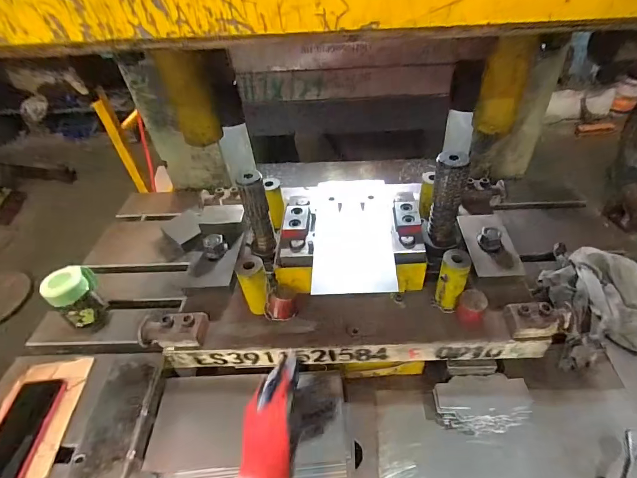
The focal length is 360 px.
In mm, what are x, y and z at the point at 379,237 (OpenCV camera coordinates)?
(98, -3, 570)

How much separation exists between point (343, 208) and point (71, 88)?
1.295ft

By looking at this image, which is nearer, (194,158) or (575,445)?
(575,445)

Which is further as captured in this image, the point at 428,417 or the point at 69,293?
the point at 69,293

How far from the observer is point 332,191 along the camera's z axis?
2.191ft

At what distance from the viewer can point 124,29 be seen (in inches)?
5.61

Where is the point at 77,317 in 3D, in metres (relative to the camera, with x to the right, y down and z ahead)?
(-0.447, 0.148, 0.725)

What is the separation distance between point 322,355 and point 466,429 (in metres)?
0.245

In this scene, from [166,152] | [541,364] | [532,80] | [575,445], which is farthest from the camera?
[166,152]

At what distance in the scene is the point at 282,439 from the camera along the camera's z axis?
36.2 cm

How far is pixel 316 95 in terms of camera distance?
381mm

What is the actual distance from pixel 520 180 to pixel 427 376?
2.330 ft

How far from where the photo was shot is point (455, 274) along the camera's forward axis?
51.0cm

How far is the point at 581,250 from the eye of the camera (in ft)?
2.303

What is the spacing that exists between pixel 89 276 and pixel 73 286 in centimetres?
4.4

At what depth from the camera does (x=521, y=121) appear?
874mm

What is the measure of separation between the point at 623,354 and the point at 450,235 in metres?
0.382

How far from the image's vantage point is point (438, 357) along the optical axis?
0.538 metres

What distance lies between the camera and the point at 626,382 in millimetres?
567

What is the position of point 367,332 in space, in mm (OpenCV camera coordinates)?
(77, 144, 556)

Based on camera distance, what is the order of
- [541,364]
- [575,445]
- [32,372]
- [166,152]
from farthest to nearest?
[166,152]
[32,372]
[541,364]
[575,445]

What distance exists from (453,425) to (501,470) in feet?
0.316

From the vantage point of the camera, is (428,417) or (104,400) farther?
(428,417)
